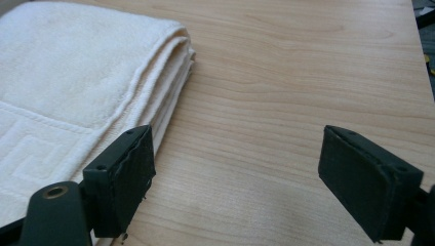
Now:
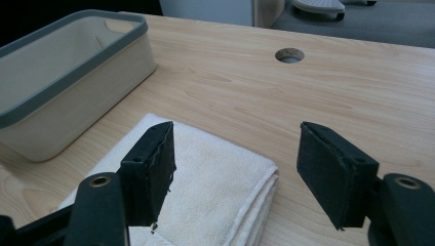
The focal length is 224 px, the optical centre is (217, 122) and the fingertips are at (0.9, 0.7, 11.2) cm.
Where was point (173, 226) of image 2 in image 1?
[51, 98]
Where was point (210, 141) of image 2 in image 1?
[103, 13]
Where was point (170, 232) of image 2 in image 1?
[46, 105]
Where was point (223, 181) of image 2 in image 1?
[117, 47]
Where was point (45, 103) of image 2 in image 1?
out of view
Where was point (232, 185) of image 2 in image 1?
[128, 49]
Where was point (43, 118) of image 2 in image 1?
out of view
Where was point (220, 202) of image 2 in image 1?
[114, 69]
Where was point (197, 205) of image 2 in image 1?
[85, 76]
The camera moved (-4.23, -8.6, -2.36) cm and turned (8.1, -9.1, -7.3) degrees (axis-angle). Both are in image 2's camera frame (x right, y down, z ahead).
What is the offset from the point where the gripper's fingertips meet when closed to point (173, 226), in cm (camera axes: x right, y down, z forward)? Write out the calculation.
Match in image 1: (51, 98)
Lens distortion: small
Corrected for the turn = (51, 98) rotated by (-8.1, 9.1, 7.3) degrees = (104, 114)
Parallax in y = 114 - 226 = -112 px
Pixels from centre = 114 - 122 = -8 px
Depth = (focal length · move down - pixels from centre · move ahead) / parallax = (224 · (-8.6) - (-8) · (-2.36)) / (-112) = (-1926.4 - 18.88) / (-112) = -1945.28 / (-112) = 17.4 cm
Right of the camera = (x - centre x) · depth / focal length = (173 - 217) · 17.4 / 224 = -3.4 cm
Down from the camera = (y - centre y) · depth / focal length = (226 - 122) · 17.4 / 224 = 8.1 cm
From the fingertips = (right, down, depth) - fingertips = (-3.4, 8.1, 17.4) - (0.9, 0.7, 11.2) = (-4.3, 7.4, 6.2) cm
Between the fingers? no
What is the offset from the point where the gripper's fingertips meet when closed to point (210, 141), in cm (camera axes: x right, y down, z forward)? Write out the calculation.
Match in image 1: (103, 13)
Lens distortion: small
Corrected for the turn = (103, 13) rotated by (-8.1, 9.1, 7.3) degrees = (161, 45)
Parallax in y = 45 - 141 = -96 px
Pixels from centre = 45 - 122 = -77 px
Depth = (focal length · move down - pixels from centre · move ahead) / parallax = (224 · (-8.6) - (-77) · (-2.36)) / (-96) = (-1926.4 - 181.72) / (-96) = -2108.12 / (-96) = 22.0 cm
Right of the camera = (x - centre x) · depth / focal length = (210 - 217) · 22.0 / 224 = -0.7 cm
Down from the camera = (y - centre y) · depth / focal length = (141 - 122) · 22.0 / 224 = 1.9 cm
From the fingertips = (right, down, depth) - fingertips = (-0.7, 1.9, 22.0) - (0.9, 0.7, 11.2) = (-1.6, 1.2, 10.8) cm
Between the fingers? no
